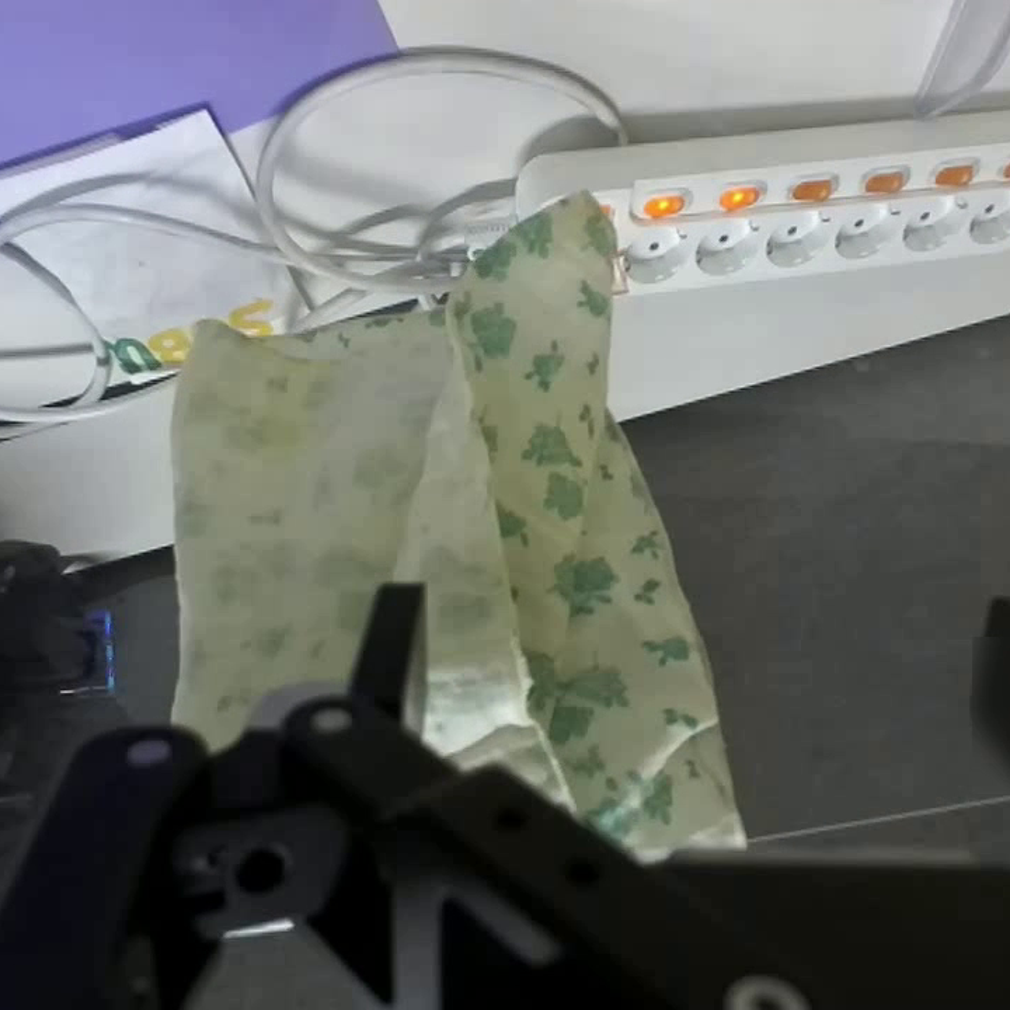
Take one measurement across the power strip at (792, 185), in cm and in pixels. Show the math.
Physical size ≈ 8.3 cm
Endpoints: (787, 131), (801, 275)
Apparent size = √((801 − 787)² + (275 − 131)²) = 145 px
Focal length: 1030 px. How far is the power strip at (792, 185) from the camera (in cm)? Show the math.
Distance from the camera = focal length × physical size / apparent size = 1030 × 8.3 / 145 = 59.0 cm
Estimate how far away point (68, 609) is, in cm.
80.4
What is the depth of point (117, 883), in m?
0.09
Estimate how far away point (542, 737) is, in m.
0.25
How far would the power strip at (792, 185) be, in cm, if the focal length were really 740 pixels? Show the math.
Distance from the camera = focal length × physical size / apparent size = 740 × 8.3 / 145 = 42.4 cm
